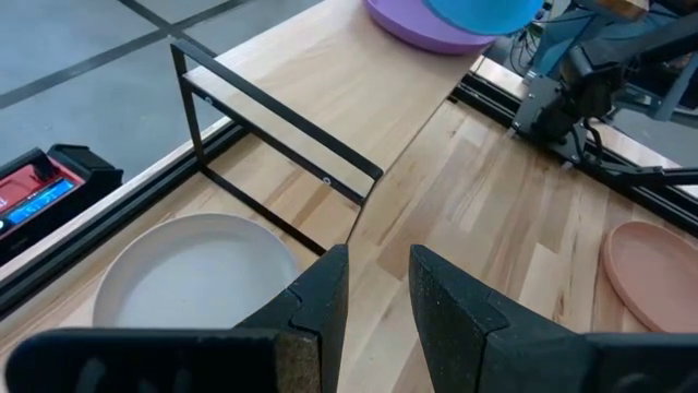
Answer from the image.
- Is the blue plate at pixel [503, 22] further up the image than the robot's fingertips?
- Yes.
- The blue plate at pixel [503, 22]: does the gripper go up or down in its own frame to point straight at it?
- Up.
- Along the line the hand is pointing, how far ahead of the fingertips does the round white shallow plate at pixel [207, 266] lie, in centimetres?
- About 22.4 centimetres.
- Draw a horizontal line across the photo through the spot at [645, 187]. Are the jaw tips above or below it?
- Below.
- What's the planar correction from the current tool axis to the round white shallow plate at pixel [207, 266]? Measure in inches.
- 6.3 inches left, then 5.4 inches down.
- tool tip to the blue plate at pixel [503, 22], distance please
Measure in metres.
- About 0.374 metres.
